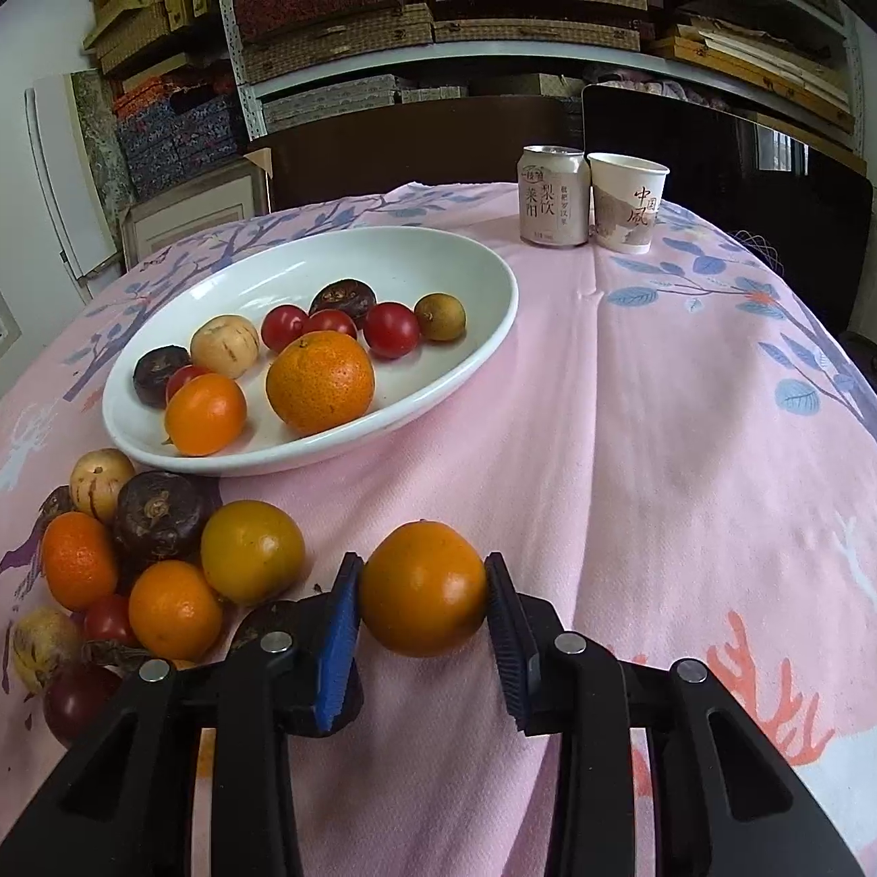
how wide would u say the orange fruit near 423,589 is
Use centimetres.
3.3 cm
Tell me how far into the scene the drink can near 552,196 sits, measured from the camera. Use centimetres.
28.2 cm
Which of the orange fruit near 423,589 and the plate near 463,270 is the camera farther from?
the plate
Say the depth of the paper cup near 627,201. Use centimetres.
26.2 cm
